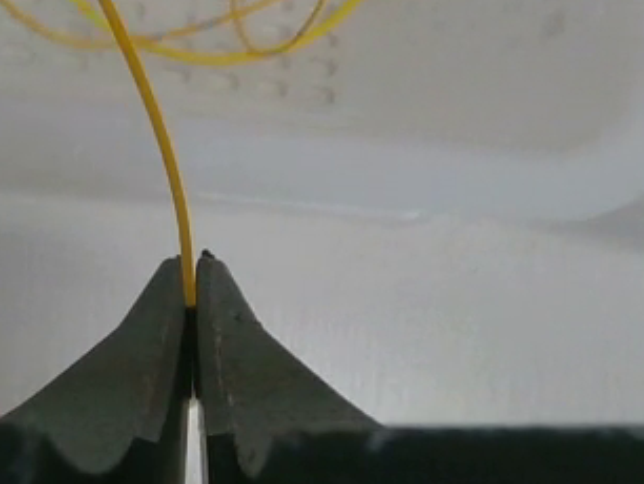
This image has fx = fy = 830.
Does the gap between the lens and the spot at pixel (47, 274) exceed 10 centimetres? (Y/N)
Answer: Y
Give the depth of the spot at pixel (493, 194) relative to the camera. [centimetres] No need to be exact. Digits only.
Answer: 16
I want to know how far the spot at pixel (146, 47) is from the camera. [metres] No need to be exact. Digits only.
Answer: 0.24
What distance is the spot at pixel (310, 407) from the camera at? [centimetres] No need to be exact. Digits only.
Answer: 8
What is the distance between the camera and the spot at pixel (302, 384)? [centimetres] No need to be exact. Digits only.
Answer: 9
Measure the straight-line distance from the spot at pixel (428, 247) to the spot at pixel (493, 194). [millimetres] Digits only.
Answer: 112
